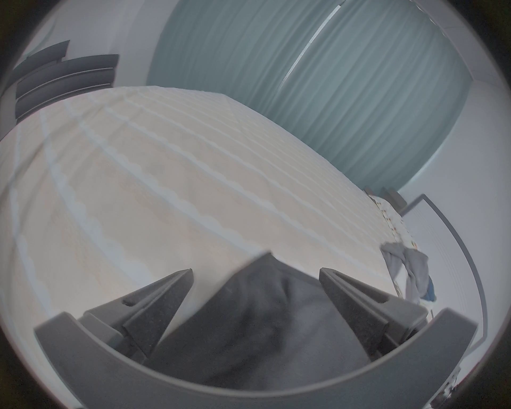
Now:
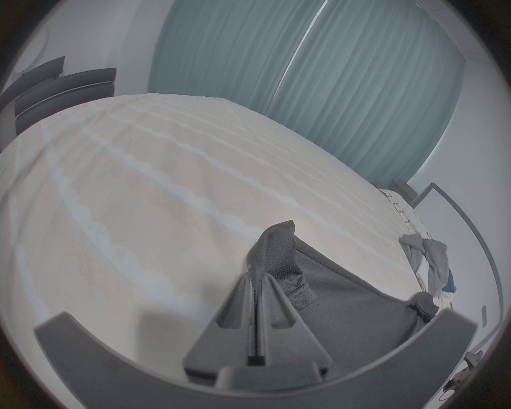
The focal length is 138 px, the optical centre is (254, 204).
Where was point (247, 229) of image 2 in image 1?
[222, 231]
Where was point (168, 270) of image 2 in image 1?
[151, 262]
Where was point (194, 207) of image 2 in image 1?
[177, 208]
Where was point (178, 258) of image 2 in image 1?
[160, 253]
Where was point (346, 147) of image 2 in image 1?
[340, 151]
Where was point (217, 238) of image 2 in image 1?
[194, 237]
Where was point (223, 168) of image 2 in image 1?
[208, 172]
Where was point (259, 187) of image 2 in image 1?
[240, 191]
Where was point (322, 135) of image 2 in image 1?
[318, 137]
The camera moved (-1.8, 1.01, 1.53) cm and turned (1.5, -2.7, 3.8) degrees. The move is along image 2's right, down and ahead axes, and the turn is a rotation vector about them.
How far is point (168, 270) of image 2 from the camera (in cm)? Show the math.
Match in image 1: (151, 262)
Lens distortion: too large to triangulate
Depth by eye: about 7.2 cm
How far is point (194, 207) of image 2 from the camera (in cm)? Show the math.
Match in image 1: (177, 208)
Lens distortion: too large to triangulate
Depth by eye: about 11.5 cm
